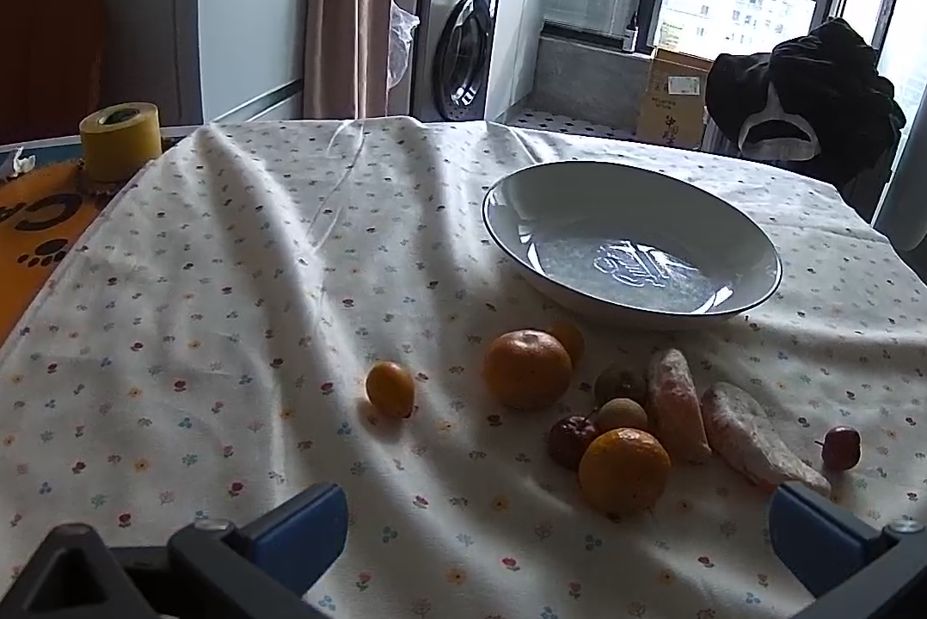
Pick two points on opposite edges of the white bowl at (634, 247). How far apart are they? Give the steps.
Real size ≈ 20.2 cm
Edge pixels: (483, 211), (778, 282)
Apparent size = √((778 - 483)² + (282 - 211)²) = 303 px
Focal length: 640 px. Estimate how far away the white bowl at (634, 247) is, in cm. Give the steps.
Depth = focal length × real size / apparent size = 640 × 20.2 / 303 = 42.7 cm
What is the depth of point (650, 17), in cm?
268.4
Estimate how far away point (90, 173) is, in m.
0.455
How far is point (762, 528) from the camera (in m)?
0.287
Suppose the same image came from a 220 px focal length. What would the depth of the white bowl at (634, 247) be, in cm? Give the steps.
Depth = focal length × real size / apparent size = 220 × 20.2 / 303 = 14.7 cm
